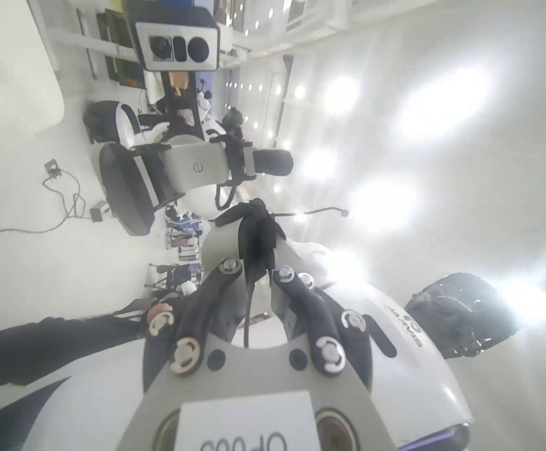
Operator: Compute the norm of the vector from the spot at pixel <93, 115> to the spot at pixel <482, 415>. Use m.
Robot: I'd say 5.85 meters.
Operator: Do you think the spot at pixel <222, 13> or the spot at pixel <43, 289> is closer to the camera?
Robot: The spot at pixel <43, 289> is in front.
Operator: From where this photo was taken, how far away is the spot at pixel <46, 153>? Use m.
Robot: The spot at pixel <46, 153> sits about 1.21 meters away.
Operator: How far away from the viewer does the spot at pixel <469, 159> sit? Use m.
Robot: The camera is 2.71 meters from the spot at pixel <469, 159>.
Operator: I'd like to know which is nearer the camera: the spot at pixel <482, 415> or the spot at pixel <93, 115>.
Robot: The nearer one is the spot at pixel <93, 115>.
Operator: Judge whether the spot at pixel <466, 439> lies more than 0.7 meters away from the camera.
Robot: Nope
